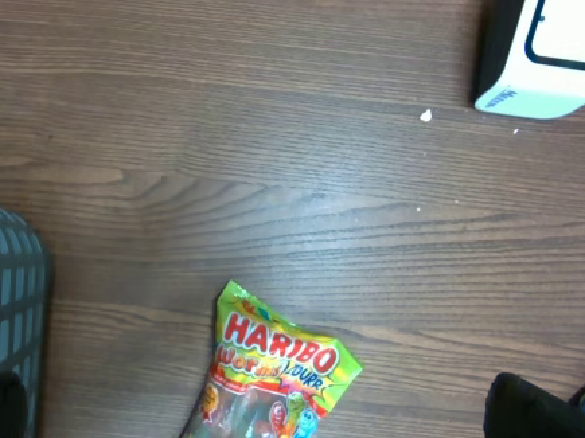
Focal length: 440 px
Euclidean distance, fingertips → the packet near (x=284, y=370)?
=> 291 mm
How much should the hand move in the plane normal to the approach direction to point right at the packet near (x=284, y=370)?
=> right by 29 mm, down by 190 mm
